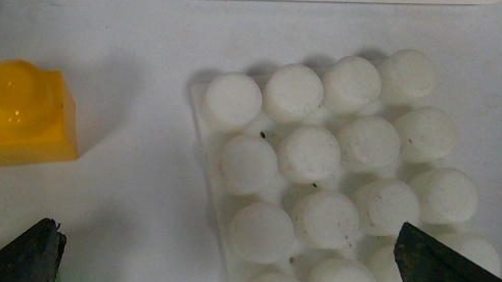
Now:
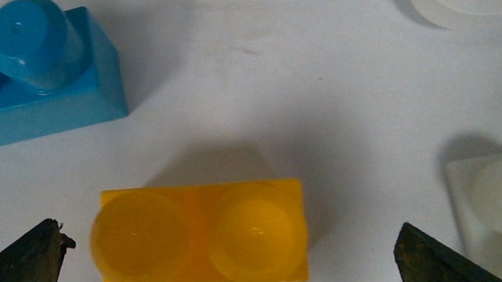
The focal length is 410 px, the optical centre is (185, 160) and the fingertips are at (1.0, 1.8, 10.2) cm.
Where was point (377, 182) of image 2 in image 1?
[143, 100]
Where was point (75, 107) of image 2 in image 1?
out of view
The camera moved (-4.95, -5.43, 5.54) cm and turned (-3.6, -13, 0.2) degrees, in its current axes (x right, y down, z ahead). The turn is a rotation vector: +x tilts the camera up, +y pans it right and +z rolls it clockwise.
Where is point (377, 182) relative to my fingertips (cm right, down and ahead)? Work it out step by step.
In image 1: (143, 100)
Lens distortion: small
Without the rotation = (143, 100) rotated by (3.6, 13, -0.2) degrees = (236, 73)
Parallax in x = 236 - 377 = -141 px
Pixels from centre = 236 - 185 = 51 px
Depth = (focal length · move right - pixels from centre · move ahead) / parallax = (410 · (-4.95) - 51 · 5.54) / (-141) = (-2029.5 - 282.54) / (-141) = -2312.04 / (-141) = 16.4 cm
Right of the camera = (x - centre x) · depth / focal length = (377 - 185) · 16.4 / 410 = 7.7 cm
Down from the camera = (y - centre y) · depth / focal length = (182 - 160) · 16.4 / 410 = 0.9 cm
Offset = (right, down, depth) - fingertips = (7.7, 0.9, 16.4) - (1.0, 1.8, 10.2) = (6.7, -0.9, 6.2) cm
Between the fingers? no
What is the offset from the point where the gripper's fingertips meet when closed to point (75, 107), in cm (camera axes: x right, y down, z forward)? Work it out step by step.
In image 1: out of view, so can't triangulate
Estimated depth ≈ 15.1 cm
Right of the camera = (x - centre x) · depth / focal length = (75 - 185) · 15.1 / 410 = -4.1 cm
Down from the camera = (y - centre y) · depth / focal length = (107 - 160) · 15.1 / 410 = -2.0 cm
Offset = (right, down, depth) - fingertips = (-4.1, -2.0, 15.1) - (1.0, 1.8, 10.2) = (-5.1, -3.8, 4.9) cm
Between the fingers? no
